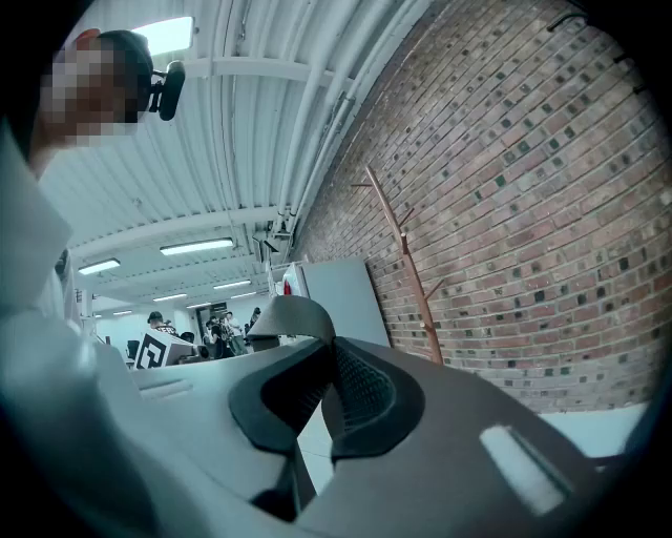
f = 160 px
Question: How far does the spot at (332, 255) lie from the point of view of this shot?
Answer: 1.80 meters

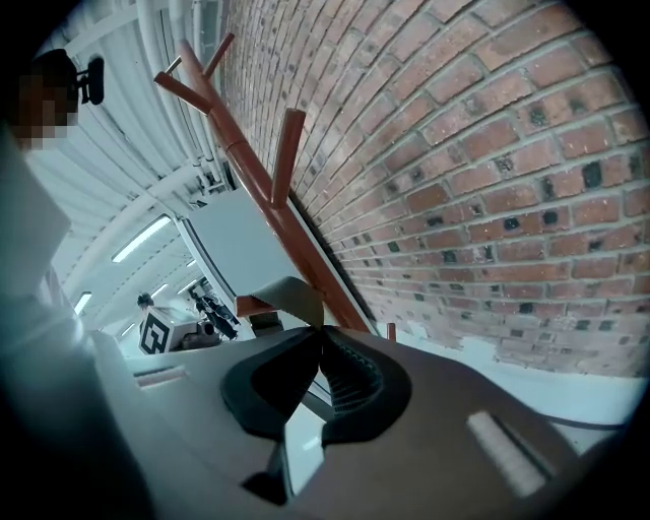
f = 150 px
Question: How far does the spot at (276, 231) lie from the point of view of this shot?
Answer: 0.16 meters

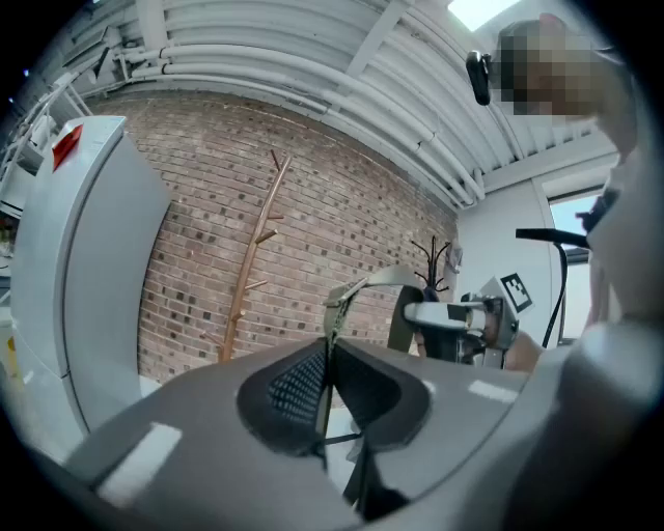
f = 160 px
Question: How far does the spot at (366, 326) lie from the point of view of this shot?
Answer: 1.04 meters

